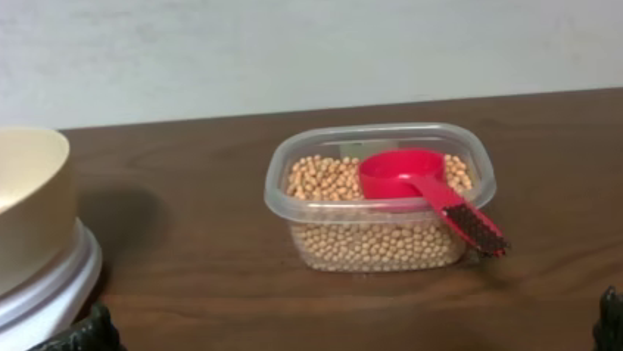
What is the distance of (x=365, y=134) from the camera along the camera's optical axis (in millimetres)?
392

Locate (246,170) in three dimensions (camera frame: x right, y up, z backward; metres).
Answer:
(-0.066, 0.005, -0.504)

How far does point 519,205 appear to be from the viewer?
0.40m

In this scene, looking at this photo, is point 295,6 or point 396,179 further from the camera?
point 295,6

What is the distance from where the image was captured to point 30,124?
0.65 metres

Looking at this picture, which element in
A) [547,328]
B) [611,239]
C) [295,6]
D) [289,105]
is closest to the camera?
[547,328]

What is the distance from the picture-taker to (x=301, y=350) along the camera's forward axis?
29.8 centimetres

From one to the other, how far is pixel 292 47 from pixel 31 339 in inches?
16.00

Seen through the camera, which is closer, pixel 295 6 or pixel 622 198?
pixel 622 198

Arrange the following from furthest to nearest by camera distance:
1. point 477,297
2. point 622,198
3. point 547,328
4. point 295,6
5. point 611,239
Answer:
point 295,6 > point 622,198 > point 611,239 > point 477,297 > point 547,328

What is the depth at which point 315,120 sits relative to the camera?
0.60 meters

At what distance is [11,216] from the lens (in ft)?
0.94

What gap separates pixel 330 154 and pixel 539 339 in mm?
206

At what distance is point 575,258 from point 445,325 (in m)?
0.12

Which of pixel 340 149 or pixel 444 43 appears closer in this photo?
pixel 340 149

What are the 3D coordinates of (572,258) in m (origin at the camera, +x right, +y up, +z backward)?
(0.192, -0.061, -0.336)

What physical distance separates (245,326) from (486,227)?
0.17m

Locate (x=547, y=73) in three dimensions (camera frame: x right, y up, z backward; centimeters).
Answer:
(30.1, 13.1, -58.8)

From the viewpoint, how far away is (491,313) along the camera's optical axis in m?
0.30

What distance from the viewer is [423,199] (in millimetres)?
299

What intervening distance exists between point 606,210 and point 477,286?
14.9 cm

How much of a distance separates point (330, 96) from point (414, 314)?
0.36 meters

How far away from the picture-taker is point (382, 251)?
0.33m
